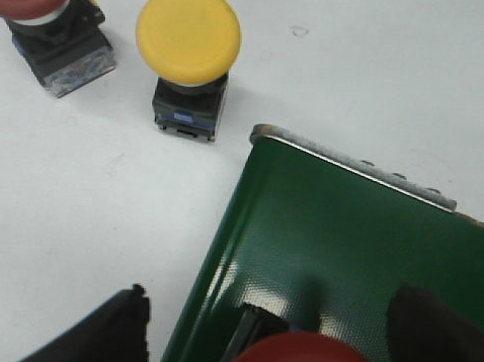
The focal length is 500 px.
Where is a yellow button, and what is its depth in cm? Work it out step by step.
Pixel: (187, 27)
Endpoints: (137, 35), (240, 35)
Span in the image = 240 - 137 = 103 px
True span ≈ 3.7 cm
Distance from the camera = focal length * true span / span in the image = 500 * 3.7 / 103 = 18.0 cm
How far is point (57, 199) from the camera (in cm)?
23.9
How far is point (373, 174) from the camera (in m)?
0.186
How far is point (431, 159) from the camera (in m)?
0.266
